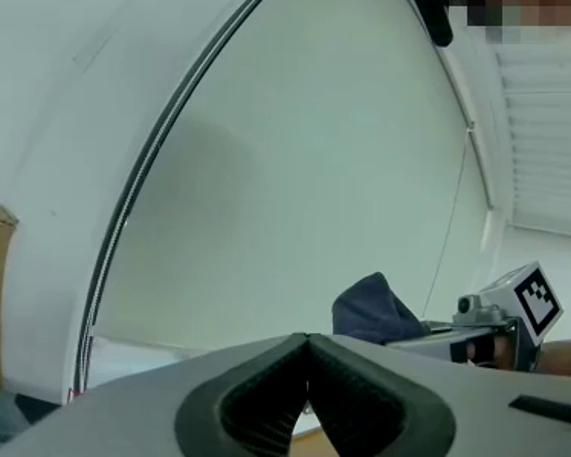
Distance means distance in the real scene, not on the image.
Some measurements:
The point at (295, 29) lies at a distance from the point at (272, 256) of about 26.8 in.
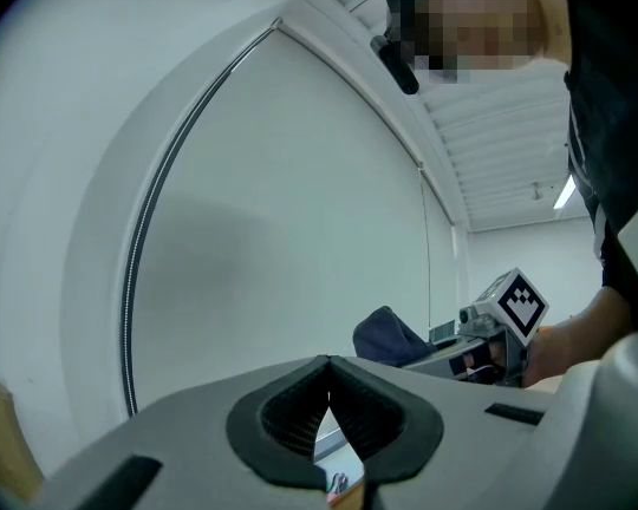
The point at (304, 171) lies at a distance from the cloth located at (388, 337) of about 23.6 in.
